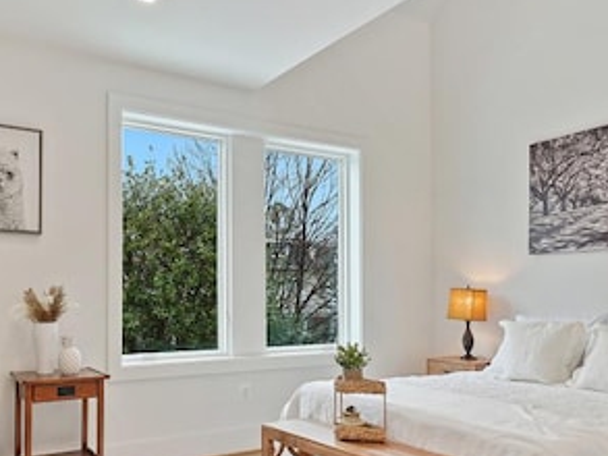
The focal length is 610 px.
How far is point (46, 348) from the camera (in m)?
3.555
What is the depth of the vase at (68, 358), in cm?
357.2
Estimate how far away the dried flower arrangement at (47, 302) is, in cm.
361.1
